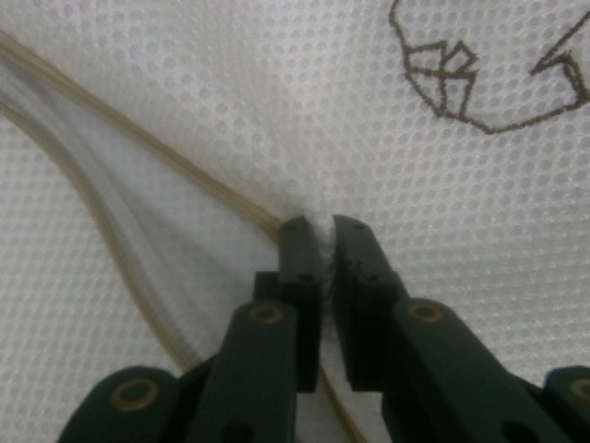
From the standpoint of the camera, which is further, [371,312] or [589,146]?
[589,146]

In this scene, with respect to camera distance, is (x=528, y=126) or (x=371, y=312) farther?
(x=528, y=126)

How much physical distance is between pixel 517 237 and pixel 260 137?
2.42 inches

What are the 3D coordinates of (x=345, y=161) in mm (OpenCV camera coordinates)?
(12, -14, 93)

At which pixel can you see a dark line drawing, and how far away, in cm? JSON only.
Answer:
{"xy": [483, 83], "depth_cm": 11.1}

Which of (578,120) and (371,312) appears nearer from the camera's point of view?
(371,312)

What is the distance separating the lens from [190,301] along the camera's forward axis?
0.308 feet

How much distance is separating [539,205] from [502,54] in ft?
0.155

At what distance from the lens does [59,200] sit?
0.094 meters

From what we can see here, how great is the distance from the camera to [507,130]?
110 millimetres

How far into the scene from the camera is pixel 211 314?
94 mm

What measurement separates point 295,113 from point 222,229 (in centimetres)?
3.2

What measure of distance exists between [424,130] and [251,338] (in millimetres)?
78

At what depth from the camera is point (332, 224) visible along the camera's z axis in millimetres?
92

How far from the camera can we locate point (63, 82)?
9.0 cm

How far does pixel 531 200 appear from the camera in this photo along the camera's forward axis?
0.090 metres

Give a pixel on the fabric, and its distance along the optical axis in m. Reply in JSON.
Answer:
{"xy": [170, 111], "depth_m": 0.087}

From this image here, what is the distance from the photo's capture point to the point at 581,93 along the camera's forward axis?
0.109 metres

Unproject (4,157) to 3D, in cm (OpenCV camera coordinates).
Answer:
(-7.0, -1.5, 9.4)
